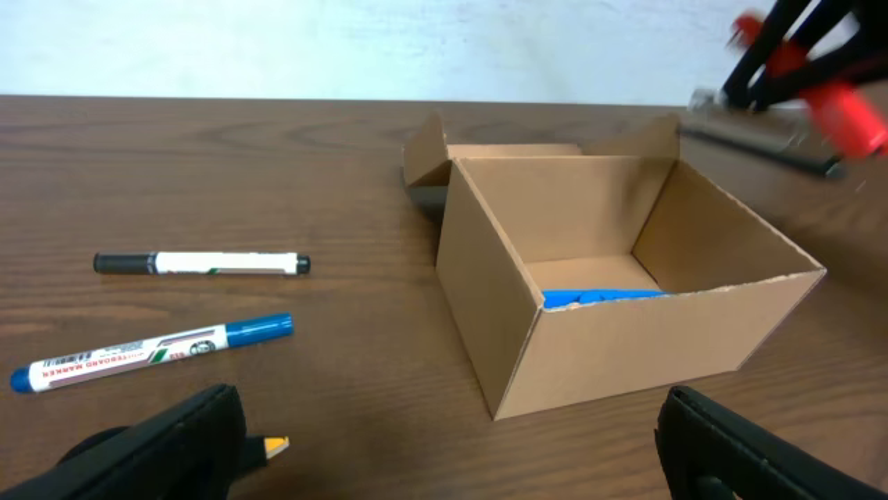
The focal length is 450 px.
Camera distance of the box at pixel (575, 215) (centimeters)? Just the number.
36.4
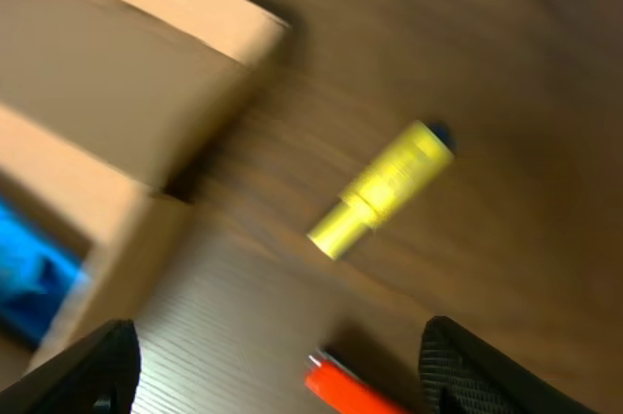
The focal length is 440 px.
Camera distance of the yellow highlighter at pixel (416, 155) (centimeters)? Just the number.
29.5
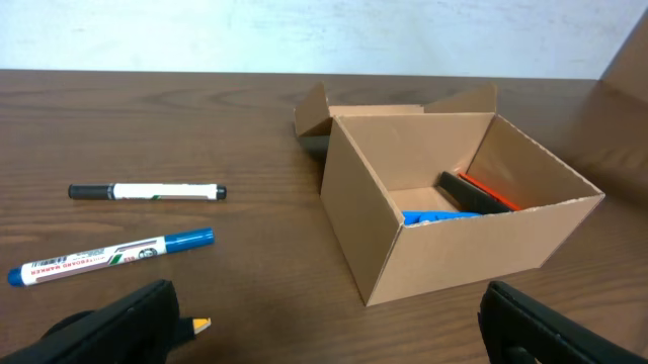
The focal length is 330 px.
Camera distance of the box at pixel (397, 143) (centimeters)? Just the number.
34.1
